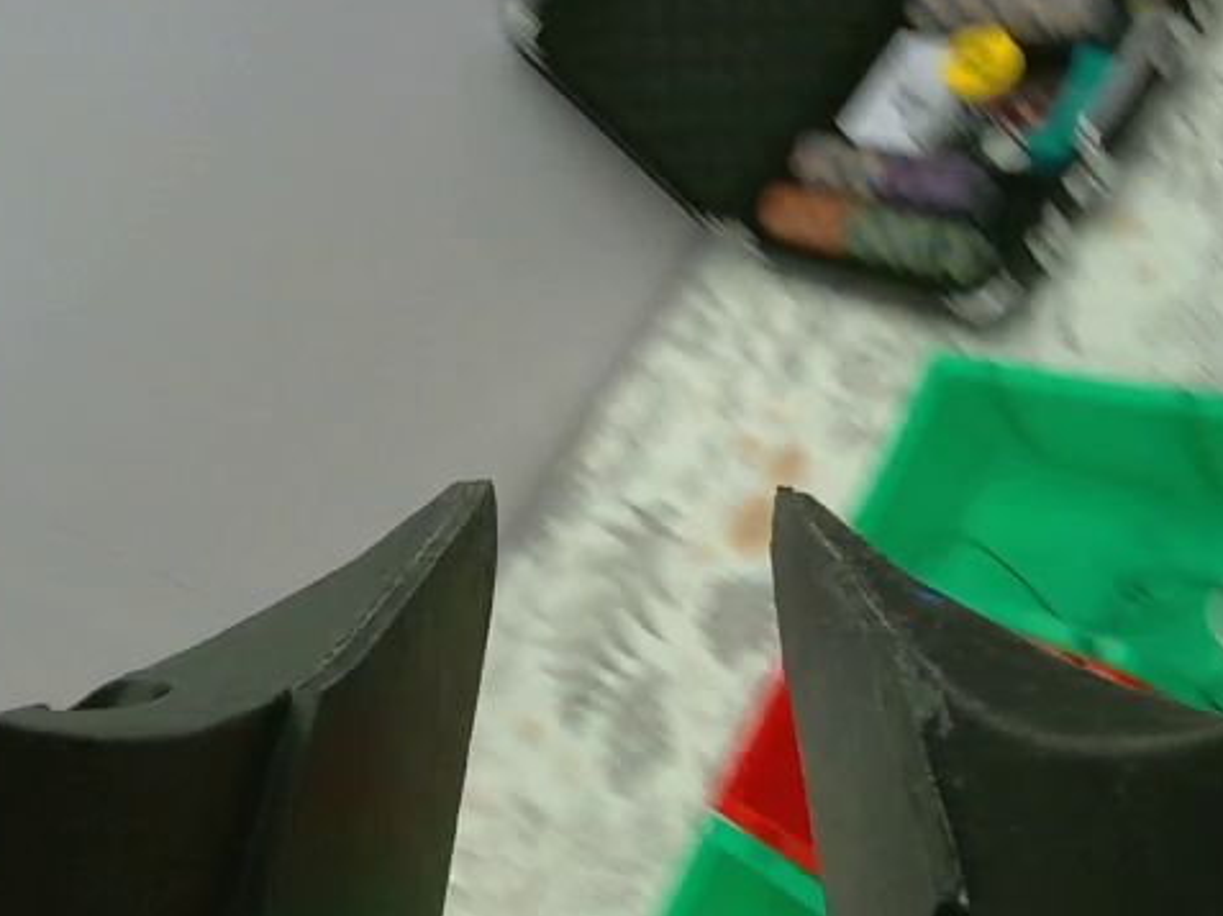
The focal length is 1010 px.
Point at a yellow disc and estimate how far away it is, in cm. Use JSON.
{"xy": [983, 60], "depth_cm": 65.5}
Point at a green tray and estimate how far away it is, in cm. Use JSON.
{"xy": [1080, 509], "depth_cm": 49.2}
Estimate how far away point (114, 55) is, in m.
0.51
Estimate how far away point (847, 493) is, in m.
0.58
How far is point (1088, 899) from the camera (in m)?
0.05
